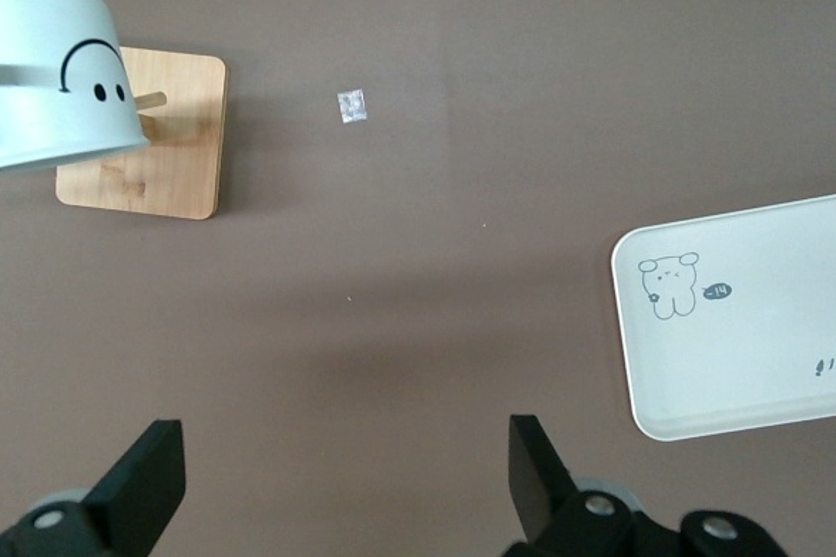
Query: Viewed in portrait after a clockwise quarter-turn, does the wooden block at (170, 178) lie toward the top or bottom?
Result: top
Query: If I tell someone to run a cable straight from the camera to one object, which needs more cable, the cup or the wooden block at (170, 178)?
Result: the wooden block
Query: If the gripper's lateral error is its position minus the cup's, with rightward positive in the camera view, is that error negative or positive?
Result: positive
